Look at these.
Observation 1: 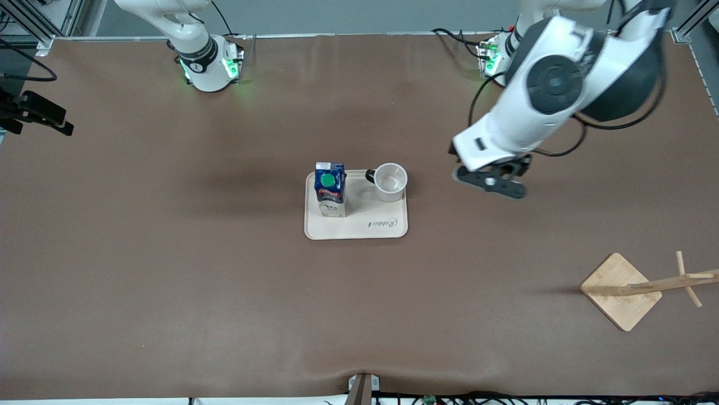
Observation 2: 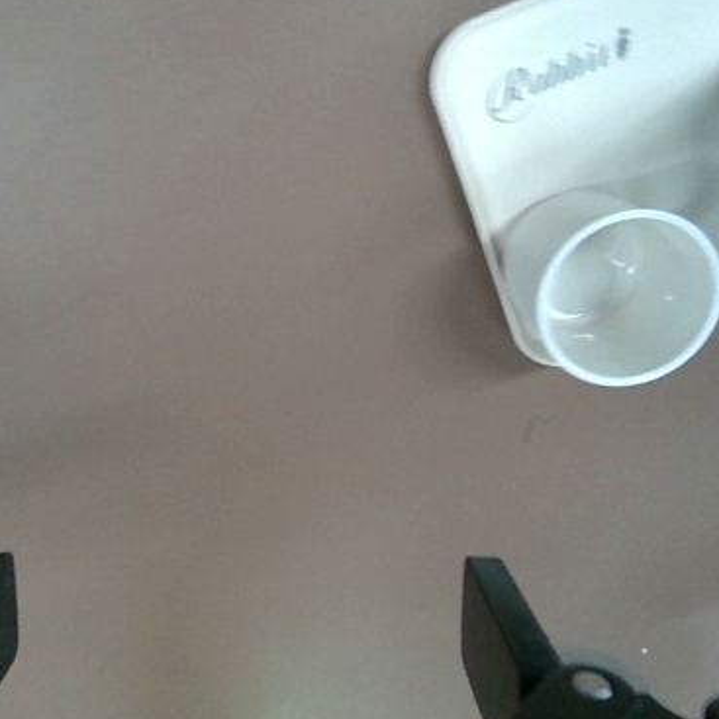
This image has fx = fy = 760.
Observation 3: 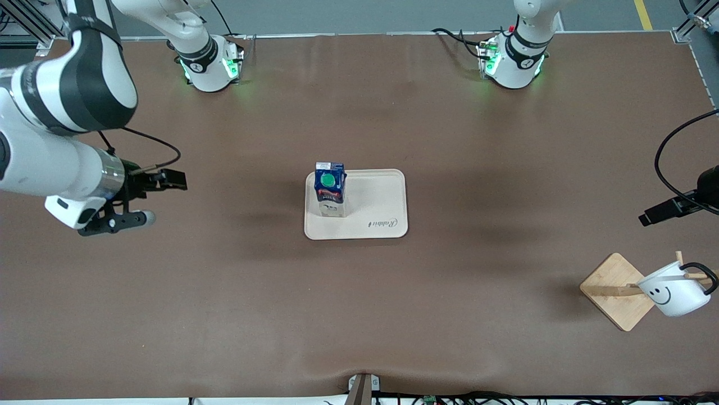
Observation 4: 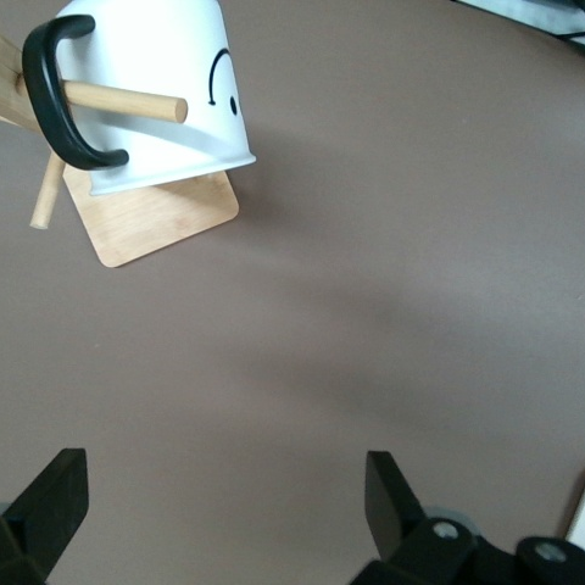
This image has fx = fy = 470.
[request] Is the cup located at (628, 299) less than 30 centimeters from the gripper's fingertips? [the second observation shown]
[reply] No
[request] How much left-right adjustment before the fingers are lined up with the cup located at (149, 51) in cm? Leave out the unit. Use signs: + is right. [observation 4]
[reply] -3.7
